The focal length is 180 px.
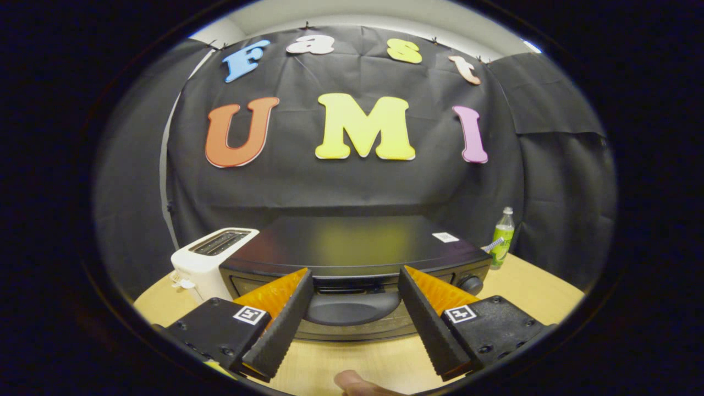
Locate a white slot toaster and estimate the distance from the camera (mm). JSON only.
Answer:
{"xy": [209, 260], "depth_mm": 173}

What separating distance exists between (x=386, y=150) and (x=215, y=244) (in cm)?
55.4

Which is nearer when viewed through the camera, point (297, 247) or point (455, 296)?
point (455, 296)

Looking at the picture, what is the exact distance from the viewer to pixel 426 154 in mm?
578

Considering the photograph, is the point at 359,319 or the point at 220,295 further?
the point at 220,295

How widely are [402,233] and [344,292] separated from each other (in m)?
0.146

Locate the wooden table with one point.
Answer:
[528, 286]

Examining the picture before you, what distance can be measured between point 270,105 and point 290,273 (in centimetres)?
64.2

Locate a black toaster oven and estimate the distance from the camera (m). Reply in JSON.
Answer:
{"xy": [352, 242], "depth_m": 0.225}

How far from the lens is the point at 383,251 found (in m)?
0.196

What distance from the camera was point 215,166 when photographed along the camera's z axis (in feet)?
1.526

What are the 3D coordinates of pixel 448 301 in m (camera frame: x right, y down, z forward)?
(0.055, 0.066, 0.083)

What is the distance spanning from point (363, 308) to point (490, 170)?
0.830 m

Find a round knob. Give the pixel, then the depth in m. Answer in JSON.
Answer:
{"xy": [471, 284], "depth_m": 0.150}

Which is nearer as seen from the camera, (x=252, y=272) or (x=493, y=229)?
(x=252, y=272)

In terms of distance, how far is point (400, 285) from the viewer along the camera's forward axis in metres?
0.140

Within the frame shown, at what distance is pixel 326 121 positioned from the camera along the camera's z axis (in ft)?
1.755

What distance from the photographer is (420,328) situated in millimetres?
79

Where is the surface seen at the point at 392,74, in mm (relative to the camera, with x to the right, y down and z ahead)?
(155, -647, 567)

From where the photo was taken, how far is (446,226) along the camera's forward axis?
2.001ft

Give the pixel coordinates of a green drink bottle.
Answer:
(502,237)

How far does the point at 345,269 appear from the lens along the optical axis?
0.157 meters
